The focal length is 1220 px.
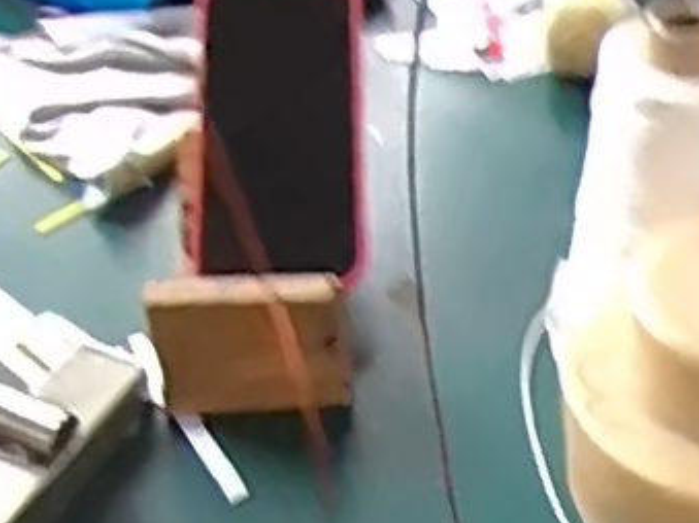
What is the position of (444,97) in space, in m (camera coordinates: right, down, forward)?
(0.058, -0.100, 0.740)

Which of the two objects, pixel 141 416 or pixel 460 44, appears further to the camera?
pixel 460 44

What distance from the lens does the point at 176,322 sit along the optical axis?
498 millimetres

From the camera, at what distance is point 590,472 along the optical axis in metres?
0.429

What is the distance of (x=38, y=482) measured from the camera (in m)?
0.487

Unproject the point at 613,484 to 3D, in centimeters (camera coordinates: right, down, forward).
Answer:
(9.0, 7.6, 42.2)

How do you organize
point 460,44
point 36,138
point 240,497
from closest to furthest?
point 240,497 < point 36,138 < point 460,44

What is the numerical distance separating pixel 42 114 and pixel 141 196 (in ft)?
0.301

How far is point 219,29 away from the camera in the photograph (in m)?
0.591

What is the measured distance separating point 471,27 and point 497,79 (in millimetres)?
49

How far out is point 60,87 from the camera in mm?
703

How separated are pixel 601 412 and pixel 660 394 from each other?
0.025 m

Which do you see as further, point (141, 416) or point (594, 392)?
point (141, 416)

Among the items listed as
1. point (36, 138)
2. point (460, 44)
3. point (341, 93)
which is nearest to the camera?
point (341, 93)

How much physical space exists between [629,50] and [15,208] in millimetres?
352

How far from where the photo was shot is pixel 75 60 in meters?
0.732

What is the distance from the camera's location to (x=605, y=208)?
0.480 meters

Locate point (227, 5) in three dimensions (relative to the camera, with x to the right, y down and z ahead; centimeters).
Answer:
(-5.9, -12.5, 58.9)

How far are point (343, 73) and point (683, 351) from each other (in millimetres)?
267

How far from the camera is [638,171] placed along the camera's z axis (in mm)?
459

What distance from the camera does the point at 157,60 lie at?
719mm

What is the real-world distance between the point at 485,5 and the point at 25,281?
334mm
